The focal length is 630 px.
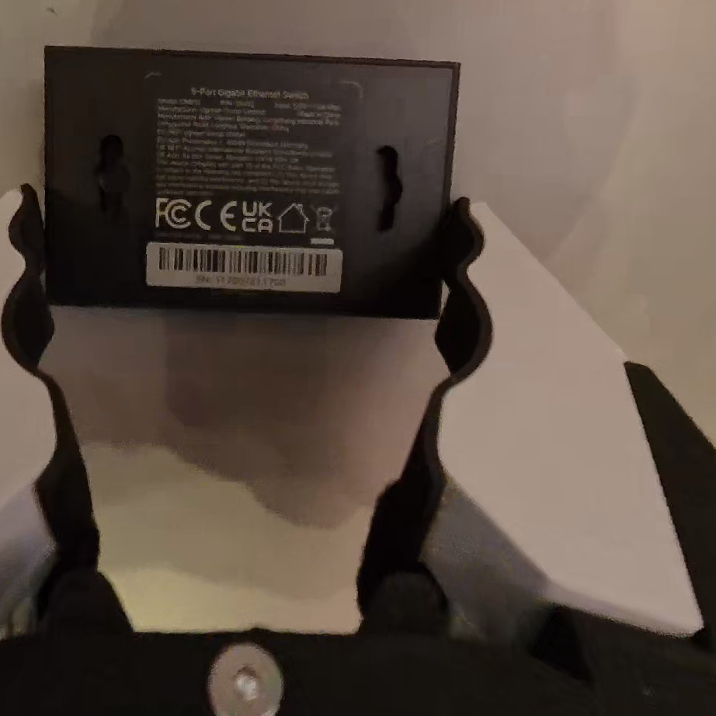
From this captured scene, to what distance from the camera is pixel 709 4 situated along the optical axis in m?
0.15

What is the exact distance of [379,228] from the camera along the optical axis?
0.13 m

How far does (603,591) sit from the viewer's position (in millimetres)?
71

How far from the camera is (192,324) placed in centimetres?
15.3

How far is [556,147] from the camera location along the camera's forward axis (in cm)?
15.2

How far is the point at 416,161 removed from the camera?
12.9cm

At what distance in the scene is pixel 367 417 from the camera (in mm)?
167
